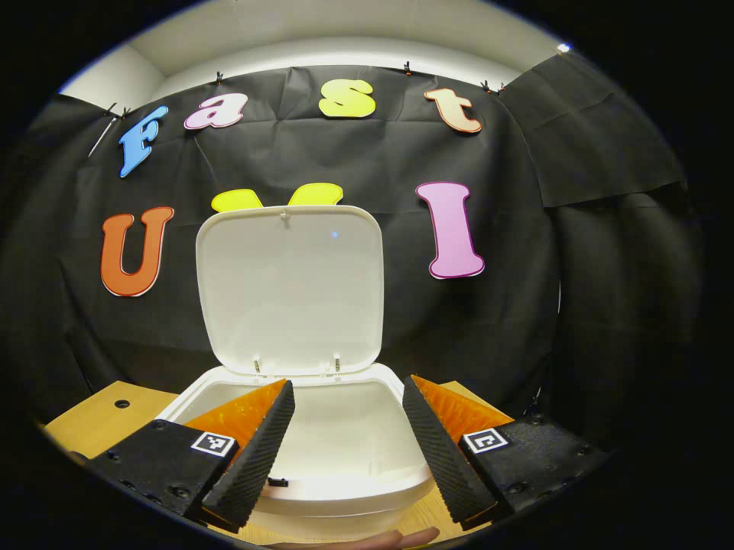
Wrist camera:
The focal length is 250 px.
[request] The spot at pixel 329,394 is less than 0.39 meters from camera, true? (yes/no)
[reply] yes
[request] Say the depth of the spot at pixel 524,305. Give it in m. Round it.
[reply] 0.63
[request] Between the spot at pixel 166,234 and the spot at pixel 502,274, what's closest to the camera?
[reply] spot at pixel 166,234
